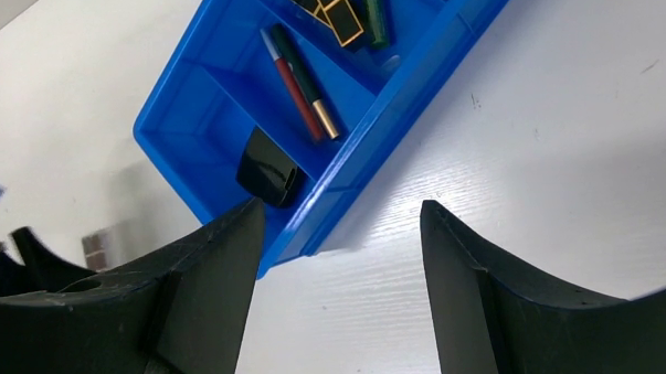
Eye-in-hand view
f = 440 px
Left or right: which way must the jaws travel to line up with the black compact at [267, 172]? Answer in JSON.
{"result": "left"}

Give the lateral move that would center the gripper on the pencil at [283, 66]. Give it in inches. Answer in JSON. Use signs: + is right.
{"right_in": -2.6}

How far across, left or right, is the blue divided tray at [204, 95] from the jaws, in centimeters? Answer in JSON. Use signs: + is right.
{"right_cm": -14.9}

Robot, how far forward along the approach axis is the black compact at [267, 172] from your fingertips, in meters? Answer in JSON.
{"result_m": 0.169}

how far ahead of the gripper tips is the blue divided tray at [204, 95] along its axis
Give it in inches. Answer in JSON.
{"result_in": 9.5}

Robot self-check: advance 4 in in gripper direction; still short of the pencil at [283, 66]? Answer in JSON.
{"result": true}

